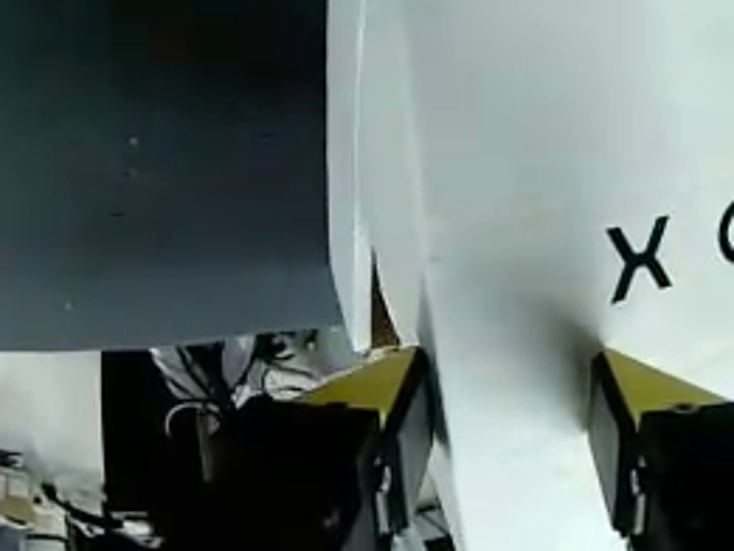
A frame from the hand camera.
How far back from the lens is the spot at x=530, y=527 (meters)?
0.110 m
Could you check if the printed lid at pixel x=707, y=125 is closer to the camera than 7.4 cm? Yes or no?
No
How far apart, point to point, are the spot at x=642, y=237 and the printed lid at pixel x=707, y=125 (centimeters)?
2.5 cm
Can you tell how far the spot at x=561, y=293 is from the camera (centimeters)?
9.8 cm
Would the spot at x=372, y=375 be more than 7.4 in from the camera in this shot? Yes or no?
No
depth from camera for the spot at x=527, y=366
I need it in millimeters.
101 mm
